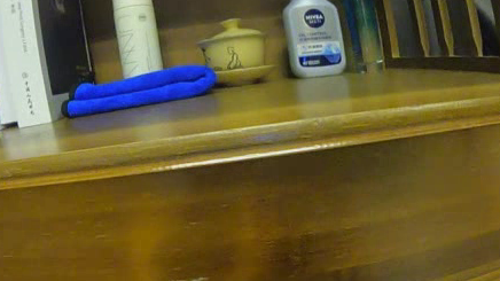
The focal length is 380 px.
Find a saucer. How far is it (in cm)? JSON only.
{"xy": [229, 77], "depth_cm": 38.2}
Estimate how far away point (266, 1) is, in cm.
44.4
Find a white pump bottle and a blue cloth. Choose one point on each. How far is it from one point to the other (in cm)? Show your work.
White pump bottle: pixel (138, 43), depth ≈ 36.5 cm
Blue cloth: pixel (173, 83), depth ≈ 32.6 cm
Difference in the image plane ≈ 7.2 cm
Depth difference = 36.5 - 32.6 = 3.9 cm
Total distance = √(difference in the image plane² + depth difference²) = √(7.2² + 3.9²) = 8.2 cm
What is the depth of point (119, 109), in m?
0.32
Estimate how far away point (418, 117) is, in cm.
13.3
